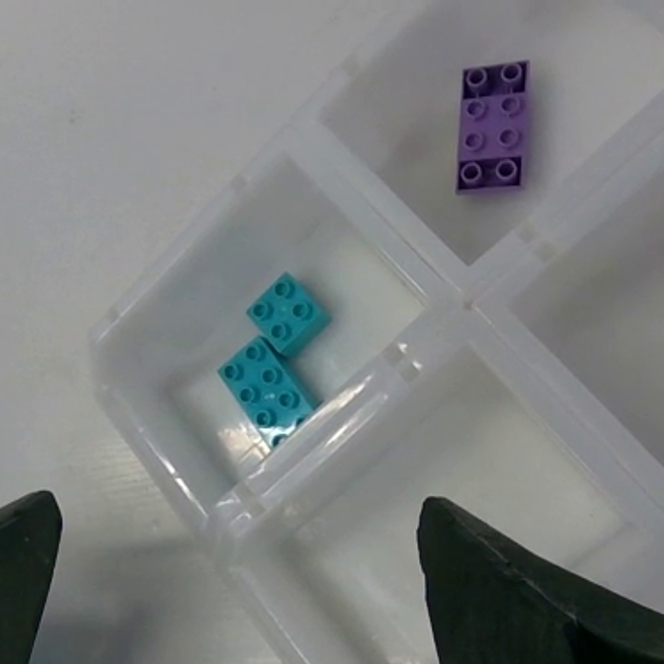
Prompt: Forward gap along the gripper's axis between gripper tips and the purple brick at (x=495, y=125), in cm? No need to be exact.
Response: Roughly 24 cm.

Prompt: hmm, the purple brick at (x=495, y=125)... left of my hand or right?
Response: Right for the purple brick at (x=495, y=125).

